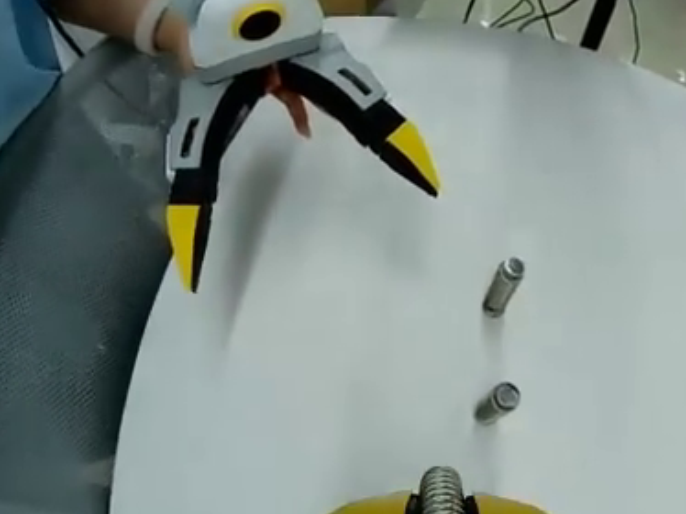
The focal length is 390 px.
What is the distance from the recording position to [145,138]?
0.33m

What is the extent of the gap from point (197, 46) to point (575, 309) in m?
0.30

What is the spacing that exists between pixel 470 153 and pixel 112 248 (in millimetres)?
325

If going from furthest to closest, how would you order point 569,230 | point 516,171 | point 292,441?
point 516,171, point 569,230, point 292,441

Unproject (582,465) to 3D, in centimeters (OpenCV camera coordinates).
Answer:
(14.7, 12.9, 18.4)

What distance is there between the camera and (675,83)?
39.5 centimetres

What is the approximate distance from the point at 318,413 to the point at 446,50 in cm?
43.4

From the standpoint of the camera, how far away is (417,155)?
8.83 inches

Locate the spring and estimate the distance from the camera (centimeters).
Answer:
(441, 513), 9.4 centimeters

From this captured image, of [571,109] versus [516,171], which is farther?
[571,109]

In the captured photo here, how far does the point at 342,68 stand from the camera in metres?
0.23

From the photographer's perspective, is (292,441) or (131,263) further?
(131,263)

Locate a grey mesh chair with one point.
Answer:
(35,301)

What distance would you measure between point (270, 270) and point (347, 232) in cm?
6.5

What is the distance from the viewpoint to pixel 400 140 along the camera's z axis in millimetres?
223

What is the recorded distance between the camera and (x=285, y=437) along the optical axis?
22.5cm

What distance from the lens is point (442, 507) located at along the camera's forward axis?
97 mm

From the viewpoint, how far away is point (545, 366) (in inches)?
8.75

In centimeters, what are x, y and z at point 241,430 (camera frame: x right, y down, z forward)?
(-7.1, 10.8, 23.1)
